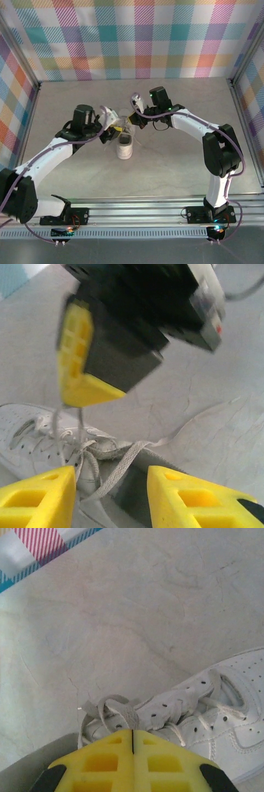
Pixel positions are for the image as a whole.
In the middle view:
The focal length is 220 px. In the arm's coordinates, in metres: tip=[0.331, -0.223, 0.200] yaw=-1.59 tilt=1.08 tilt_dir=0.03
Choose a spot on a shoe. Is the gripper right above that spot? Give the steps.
Shoe: pixel (19, 434)
Spot straight below the gripper: (122, 509)
Error right in the picture ~ -0.107 m
Error up in the picture ~ 0.076 m
Picture right, in the arm's axes = (cos(yaw), sin(yaw)) = (cos(-1.59), sin(-1.59)) = (-0.019, -1.000)
Picture up, in the arm's axes = (-sin(yaw), cos(yaw)) = (1.000, -0.019)
Move = error right * picture right + error up * picture up = -0.107 * (-0.019, -1.000) + 0.076 * (1.000, -0.019) = (0.078, 0.106) m
Target = tip + move = (0.331, -0.223) + (0.078, 0.106) = (0.409, -0.117) m
Length of the move = sqrt(0.078**2 + 0.106**2) = 0.132 m
Lined up (within 0.02 m)? 0.132 >= 0.02, so no
